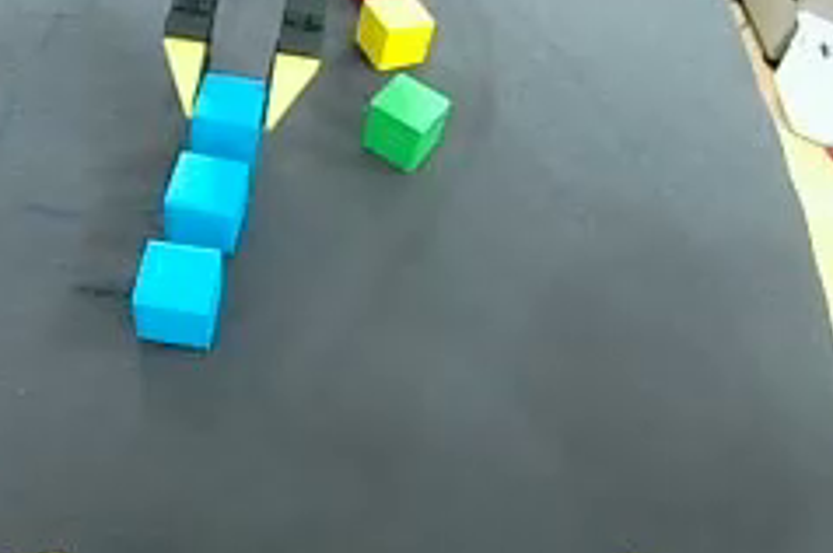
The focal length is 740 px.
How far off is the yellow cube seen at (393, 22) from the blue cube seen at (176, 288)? ~8 inches
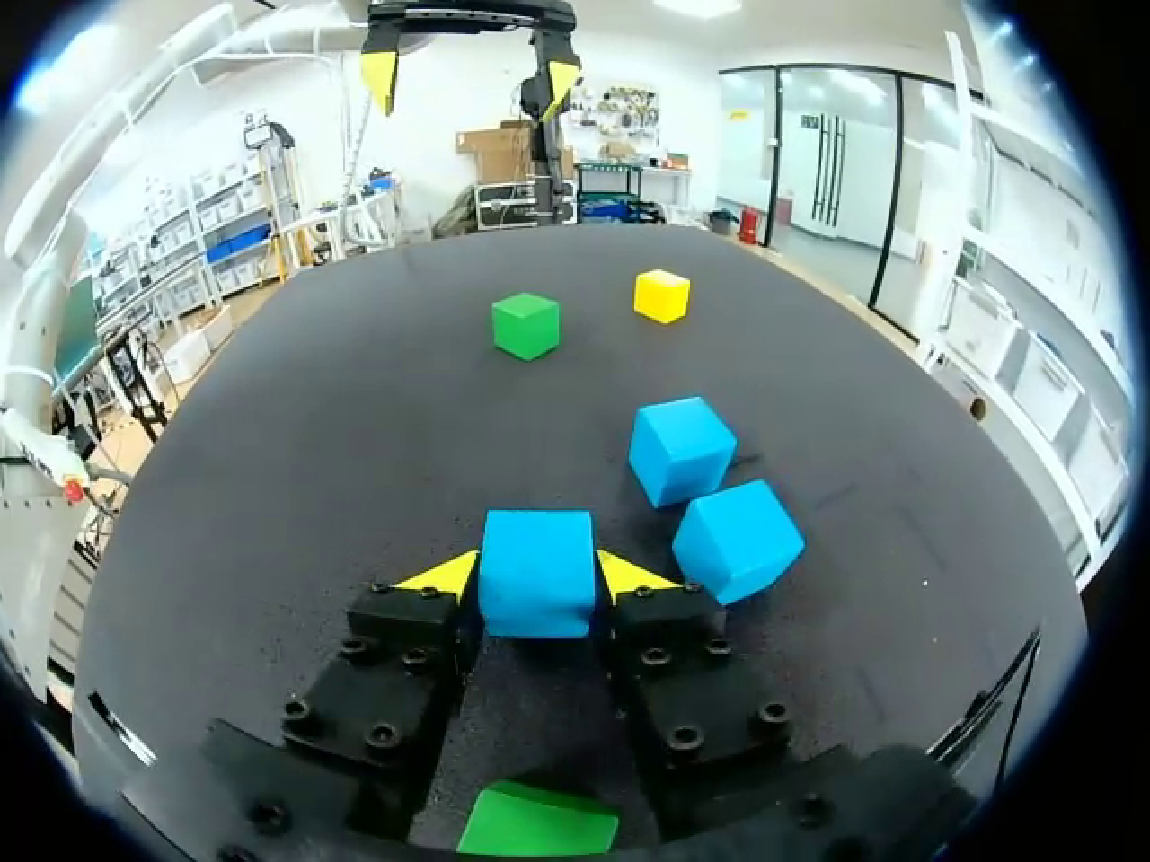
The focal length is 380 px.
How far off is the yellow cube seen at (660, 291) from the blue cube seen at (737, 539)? ~8 inches
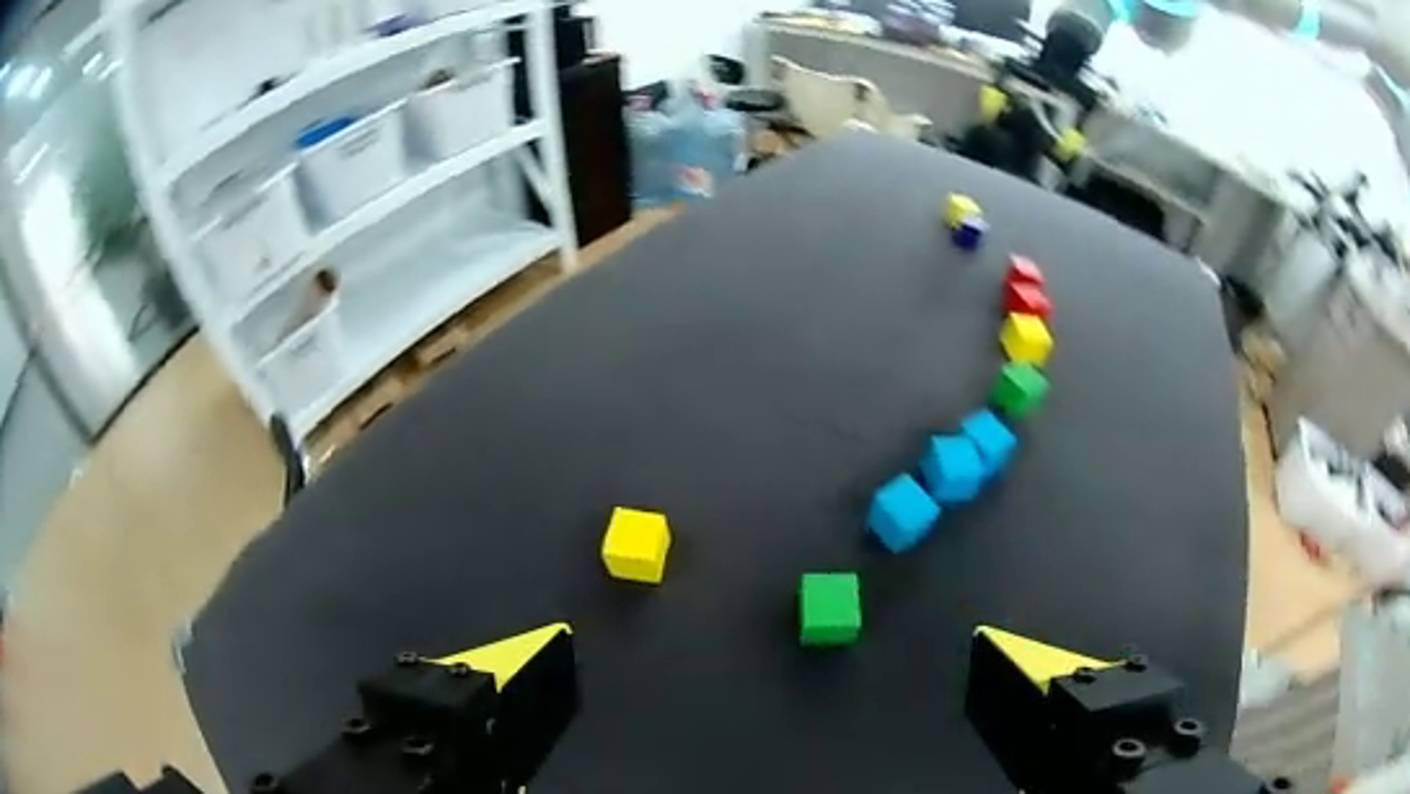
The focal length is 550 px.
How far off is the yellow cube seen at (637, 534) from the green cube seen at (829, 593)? ~4 inches
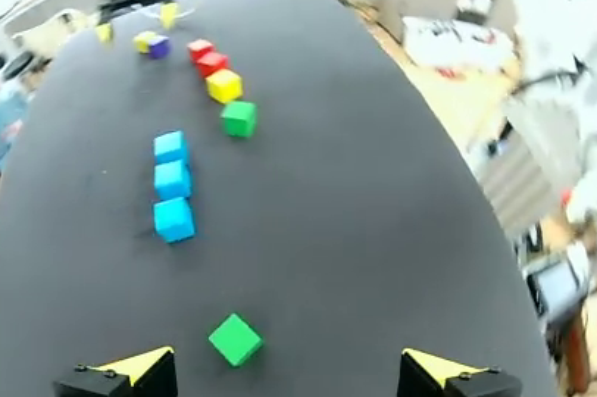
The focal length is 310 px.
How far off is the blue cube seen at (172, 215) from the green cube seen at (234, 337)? ~5 inches
